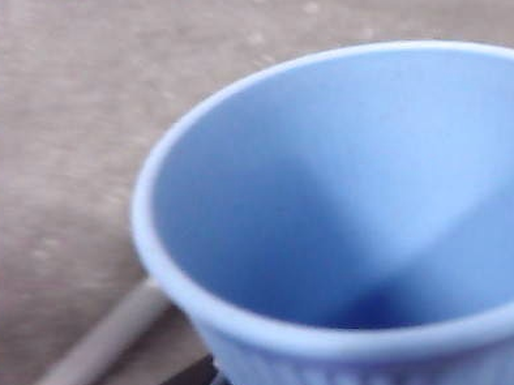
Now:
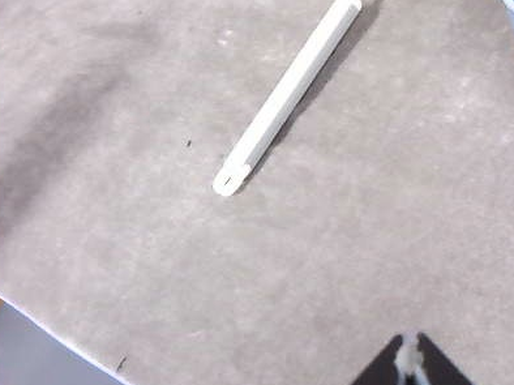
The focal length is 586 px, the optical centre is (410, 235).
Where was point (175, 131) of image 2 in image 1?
out of view
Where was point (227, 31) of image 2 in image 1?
[51, 239]
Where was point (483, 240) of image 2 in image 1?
out of view
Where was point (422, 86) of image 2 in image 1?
hidden
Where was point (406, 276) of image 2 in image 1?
out of view
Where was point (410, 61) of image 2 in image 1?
hidden
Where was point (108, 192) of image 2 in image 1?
out of view
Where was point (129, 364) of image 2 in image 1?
out of view
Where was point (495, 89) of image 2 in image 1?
hidden
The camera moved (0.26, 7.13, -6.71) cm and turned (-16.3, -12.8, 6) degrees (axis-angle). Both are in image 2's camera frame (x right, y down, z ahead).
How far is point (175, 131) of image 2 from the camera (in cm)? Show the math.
Match in image 1: out of view, so can't triangulate
Depth ≈ 42.9 cm
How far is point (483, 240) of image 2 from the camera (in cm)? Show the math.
Match in image 1: out of view, so can't triangulate
Depth ≈ 31.2 cm
